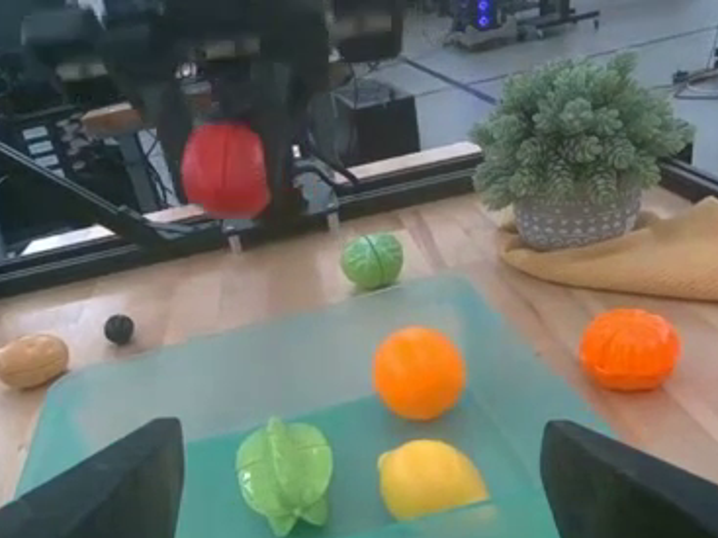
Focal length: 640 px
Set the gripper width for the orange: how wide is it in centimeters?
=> About 5.1 cm.
